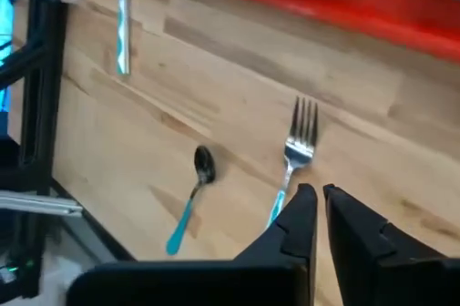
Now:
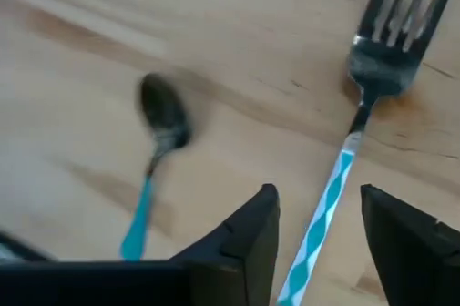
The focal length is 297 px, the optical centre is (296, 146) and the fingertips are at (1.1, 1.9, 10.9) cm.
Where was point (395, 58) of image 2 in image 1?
[304, 149]
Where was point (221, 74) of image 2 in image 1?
[233, 149]
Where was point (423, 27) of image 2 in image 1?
[310, 137]
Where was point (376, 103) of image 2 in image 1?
[295, 168]
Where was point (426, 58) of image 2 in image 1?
[316, 150]
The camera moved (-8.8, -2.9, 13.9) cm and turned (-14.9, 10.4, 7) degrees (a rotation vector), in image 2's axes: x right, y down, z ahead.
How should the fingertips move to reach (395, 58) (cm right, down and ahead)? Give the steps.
Match in image 1: (304, 149)
Lens distortion: small
Corrected for the turn = (304, 149) rotated by (14.9, -10.4, -7) degrees = (244, 72)
Disparity in x = 244 - 395 = -151 px
Pixels from centre = 244 - 296 = -52 px
Depth = (focal length · move right - pixels from centre · move ahead) / disparity = (297 · (-8.8) - (-52) · 13.9) / (-151) = (-2613.6 - (-722.8)) / (-151) = -1890.8 / (-151) = 12.5 cm
Right of the camera = (x - centre x) · depth / focal length = (395 - 296) · 12.5 / 297 = 4.2 cm
Down from the camera = (y - centre y) · depth / focal length = (58 - 146) · 12.5 / 297 = -3.7 cm
From the fingertips = (right, down, depth) - fingertips = (4.2, -3.7, 12.5) - (1.1, 1.9, 10.9) = (3.1, -5.6, 1.6) cm
Would closing now pinch that exact spot? no
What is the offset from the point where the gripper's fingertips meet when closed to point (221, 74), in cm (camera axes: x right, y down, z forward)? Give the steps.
Match in image 1: (233, 149)
Lens distortion: small
Corrected for the turn = (233, 149) rotated by (14.9, -10.4, -7) degrees = (167, 80)
Disparity in x = 167 - 221 = -54 px
Pixels from centre = 167 - 296 = -129 px
Depth = (focal length · move right - pixels from centre · move ahead) / disparity = (297 · (-8.8) - (-129) · 13.9) / (-54) = (-2613.6 - (-1793.1)) / (-54) = -820.5 / (-54) = 15.2 cm
Right of the camera = (x - centre x) · depth / focal length = (221 - 296) · 15.2 / 297 = -3.8 cm
Down from the camera = (y - centre y) · depth / focal length = (74 - 146) · 15.2 / 297 = -3.7 cm
From the fingertips = (right, down, depth) - fingertips = (-3.8, -3.7, 15.2) - (1.1, 1.9, 10.9) = (-4.9, -5.6, 4.3) cm
Would closing now pinch that exact spot? no
